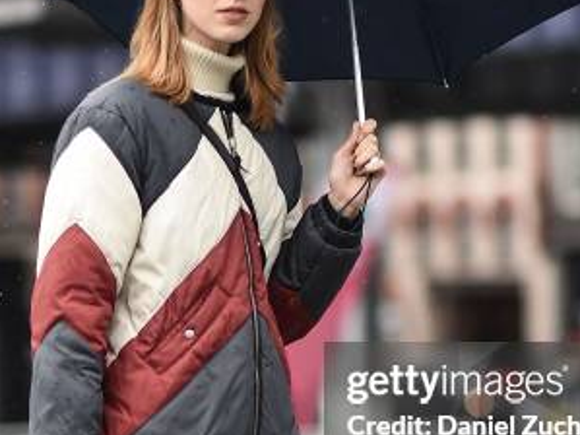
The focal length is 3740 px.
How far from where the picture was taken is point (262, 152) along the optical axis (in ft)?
20.9

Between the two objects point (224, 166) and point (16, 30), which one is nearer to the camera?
point (224, 166)

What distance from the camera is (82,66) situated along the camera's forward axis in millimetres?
11811

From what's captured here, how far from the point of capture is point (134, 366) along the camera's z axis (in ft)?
19.7

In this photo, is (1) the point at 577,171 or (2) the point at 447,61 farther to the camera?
(1) the point at 577,171

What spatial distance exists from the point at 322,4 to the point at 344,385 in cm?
345

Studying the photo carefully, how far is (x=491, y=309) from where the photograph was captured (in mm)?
15466

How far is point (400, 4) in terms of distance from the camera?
737 centimetres

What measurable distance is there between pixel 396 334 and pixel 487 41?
4166mm

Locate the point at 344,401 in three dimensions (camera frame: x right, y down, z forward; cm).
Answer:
(16, 53, 1071)

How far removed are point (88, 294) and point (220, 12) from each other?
0.57 metres

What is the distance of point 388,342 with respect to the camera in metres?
11.1

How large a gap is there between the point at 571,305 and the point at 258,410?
12172 millimetres

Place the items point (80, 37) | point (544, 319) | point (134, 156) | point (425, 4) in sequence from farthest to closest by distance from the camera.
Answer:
1. point (544, 319)
2. point (80, 37)
3. point (425, 4)
4. point (134, 156)

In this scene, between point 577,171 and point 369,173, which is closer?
point 369,173

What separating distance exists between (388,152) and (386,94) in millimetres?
427

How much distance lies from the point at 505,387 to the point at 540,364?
18 cm

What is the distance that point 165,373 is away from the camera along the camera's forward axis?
19.6ft

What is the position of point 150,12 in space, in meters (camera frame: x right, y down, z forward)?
(-0.23, -0.34, 6.26)

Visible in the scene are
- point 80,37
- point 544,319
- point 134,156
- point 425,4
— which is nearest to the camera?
point 134,156

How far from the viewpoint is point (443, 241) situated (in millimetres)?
23125

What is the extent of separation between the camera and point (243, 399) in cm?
599

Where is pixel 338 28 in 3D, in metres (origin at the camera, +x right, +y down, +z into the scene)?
(0.10, -0.37, 7.37)
